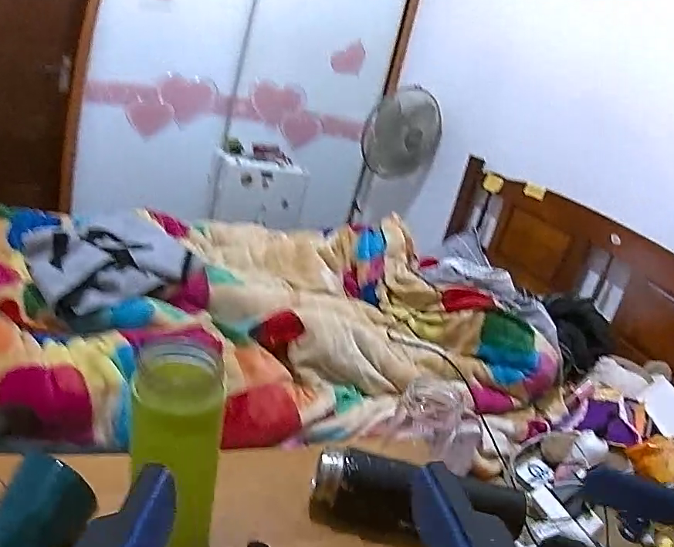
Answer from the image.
Find the distance between the point at 402,119 and the camera.
=> 1.97 m
How much distance separates the camera from the point at 256,200?
=> 1.94 m
Can you estimate how far the point at 191,215 is from the point at 586,177?
=> 1.78 m
